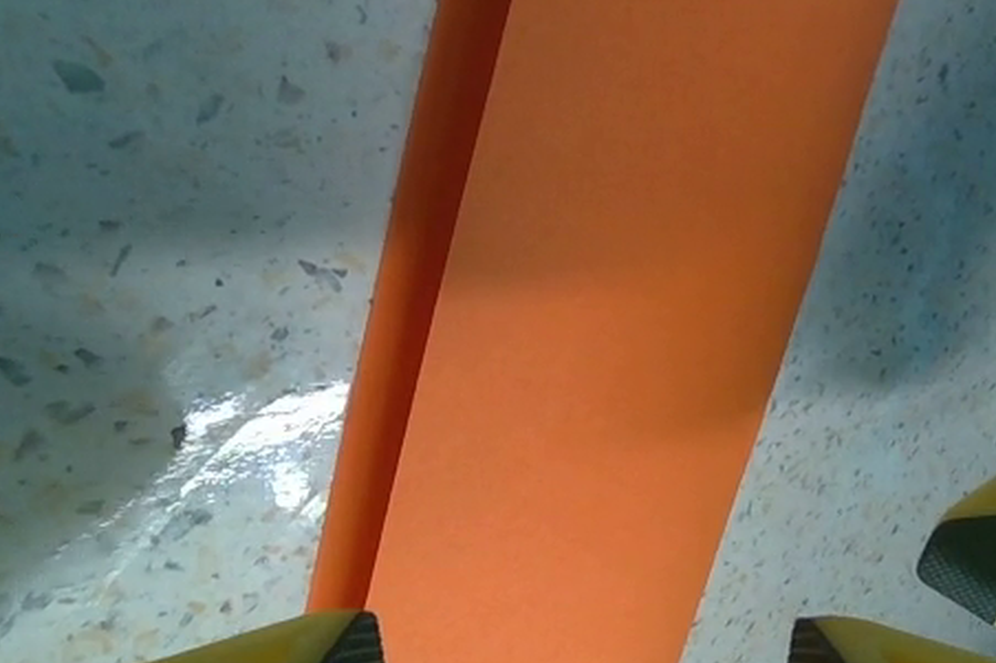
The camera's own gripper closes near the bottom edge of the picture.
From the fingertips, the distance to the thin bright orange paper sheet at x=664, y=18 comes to 9 centimeters.
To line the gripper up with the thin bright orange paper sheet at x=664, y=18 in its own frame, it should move 1 centimeter right and 6 centimeters up.
